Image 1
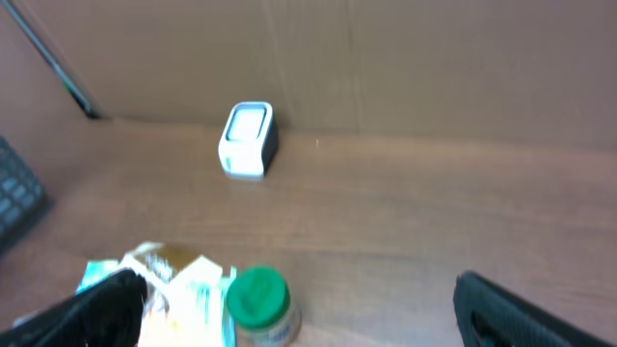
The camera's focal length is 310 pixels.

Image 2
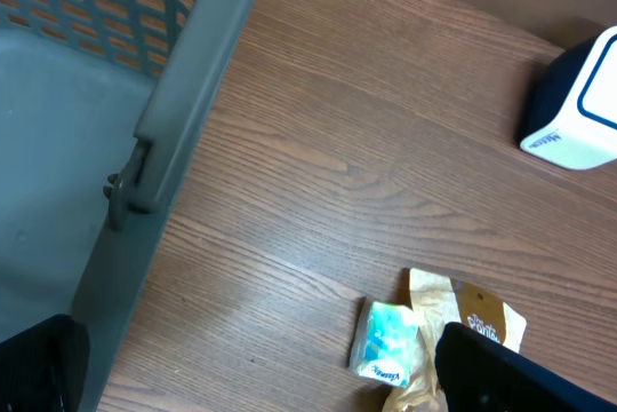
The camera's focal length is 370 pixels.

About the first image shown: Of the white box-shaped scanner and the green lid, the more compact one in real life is the green lid.
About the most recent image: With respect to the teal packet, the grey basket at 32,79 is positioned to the left in the frame.
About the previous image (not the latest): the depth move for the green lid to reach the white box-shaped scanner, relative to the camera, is farther
